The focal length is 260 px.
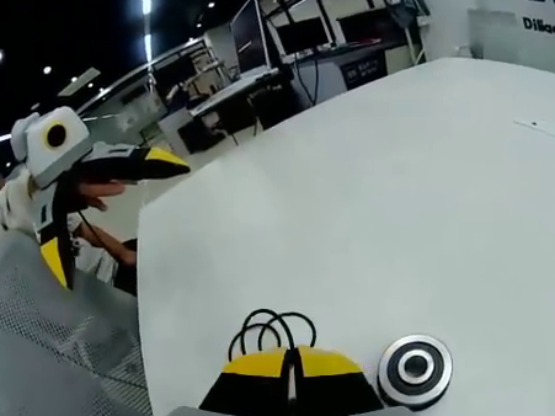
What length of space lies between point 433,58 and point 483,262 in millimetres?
2555

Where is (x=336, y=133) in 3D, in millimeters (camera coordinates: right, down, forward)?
(100, -128, 428)

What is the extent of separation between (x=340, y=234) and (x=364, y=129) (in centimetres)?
24.1

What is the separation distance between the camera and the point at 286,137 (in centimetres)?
50.0

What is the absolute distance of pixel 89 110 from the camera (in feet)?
13.74

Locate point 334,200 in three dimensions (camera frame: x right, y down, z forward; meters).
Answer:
(0.061, -0.009, 0.277)

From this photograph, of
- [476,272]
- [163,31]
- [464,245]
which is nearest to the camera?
[476,272]

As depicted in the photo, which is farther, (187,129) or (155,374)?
(187,129)

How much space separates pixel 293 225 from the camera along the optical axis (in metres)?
0.27

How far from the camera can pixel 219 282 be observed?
0.24 metres

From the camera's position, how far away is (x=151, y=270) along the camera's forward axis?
1.009ft

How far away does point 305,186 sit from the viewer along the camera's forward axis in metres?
0.32

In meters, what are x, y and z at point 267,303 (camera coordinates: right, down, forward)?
(-0.008, 0.077, 0.201)

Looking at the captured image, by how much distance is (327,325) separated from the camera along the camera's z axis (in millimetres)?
164

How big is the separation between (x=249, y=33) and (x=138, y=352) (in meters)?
0.82

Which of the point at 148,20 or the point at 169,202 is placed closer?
the point at 169,202

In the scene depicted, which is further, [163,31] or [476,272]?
[163,31]

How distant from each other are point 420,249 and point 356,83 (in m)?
2.10

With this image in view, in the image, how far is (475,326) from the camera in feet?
0.38

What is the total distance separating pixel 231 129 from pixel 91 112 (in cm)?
350.2

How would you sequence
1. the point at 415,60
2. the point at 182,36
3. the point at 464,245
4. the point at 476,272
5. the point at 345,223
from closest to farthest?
the point at 476,272 → the point at 464,245 → the point at 345,223 → the point at 415,60 → the point at 182,36

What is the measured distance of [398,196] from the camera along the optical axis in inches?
9.53

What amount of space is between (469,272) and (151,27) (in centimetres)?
508.6
